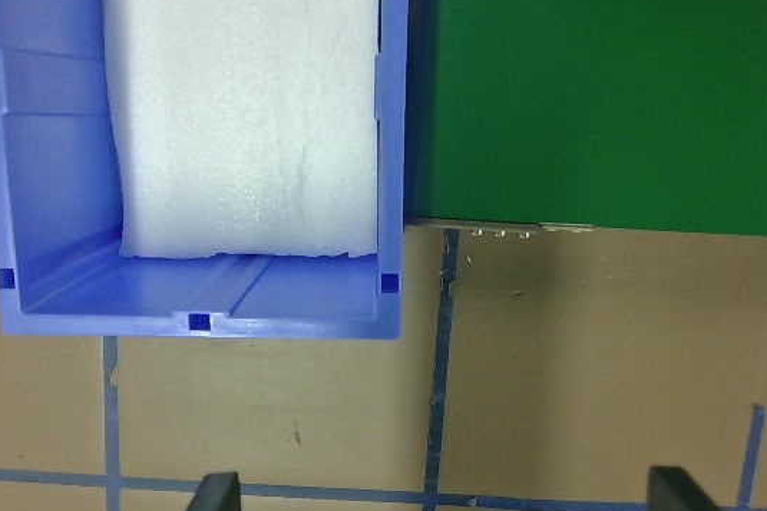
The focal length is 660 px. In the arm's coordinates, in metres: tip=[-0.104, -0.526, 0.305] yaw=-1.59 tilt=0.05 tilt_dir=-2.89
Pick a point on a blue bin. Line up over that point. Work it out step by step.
Blue bin: at (65, 283)
Where the gripper would land: (409, 306)
Error right in the image: about -0.190 m
Error up in the image: about 0.008 m
Image right, in the arm's axes = (cos(yaw), sin(yaw)) = (cos(-1.59), sin(-1.59)) = (-0.019, -1.000)
Image up, in the arm's axes = (-sin(yaw), cos(yaw)) = (1.000, -0.019)
Move = error right * image right + error up * image up = -0.190 * (-0.019, -1.000) + 0.008 * (1.000, -0.019) = (0.012, 0.190) m
Target = tip + move = (-0.104, -0.526) + (0.012, 0.190) = (-0.092, -0.336) m
Distance to move = sqrt(0.012^2 + 0.190^2) = 0.190 m
Already lined up (within 0.02 m)? 0.190 >= 0.02, so no
